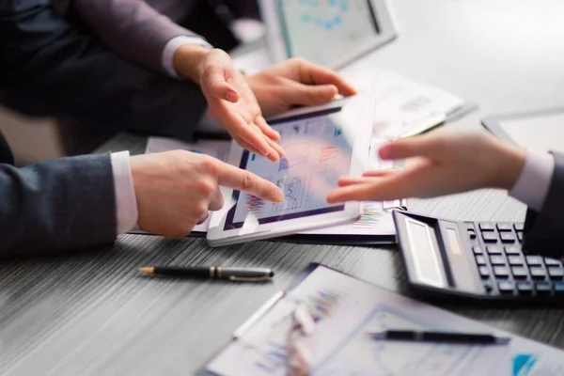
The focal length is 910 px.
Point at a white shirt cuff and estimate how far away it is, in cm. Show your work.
Position in the image: (124, 193)
Edge pixels: (120, 151), (128, 230)
Size in the image = sqrt((128 - 120)^2 + (230 - 151)^2) = 79 px
Physical size: about 8.4 cm
Distance = focal length * physical size / size in the image = 910 * 8.4 / 79 = 96.8 cm
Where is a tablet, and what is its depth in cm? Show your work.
Position in the image: (299, 174)
Edge pixels: (212, 245), (372, 106)
Size in the image = sqrt((372 - 212)^2 + (245 - 106)^2) = 212 px
Physical size: about 23.0 cm
Distance = focal length * physical size / size in the image = 910 * 23.0 / 212 = 98.7 cm
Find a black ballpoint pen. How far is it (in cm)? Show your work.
Position in the image: (440, 337)
Edge pixels: (370, 334), (509, 339)
Size in the image = sqrt((509 - 370)^2 + (339 - 334)^2) = 139 px
Physical size: about 12.6 cm
Distance = focal length * physical size / size in the image = 910 * 12.6 / 139 = 82.5 cm
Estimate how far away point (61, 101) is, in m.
1.257
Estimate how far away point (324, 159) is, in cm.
100.1
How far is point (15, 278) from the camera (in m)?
0.946
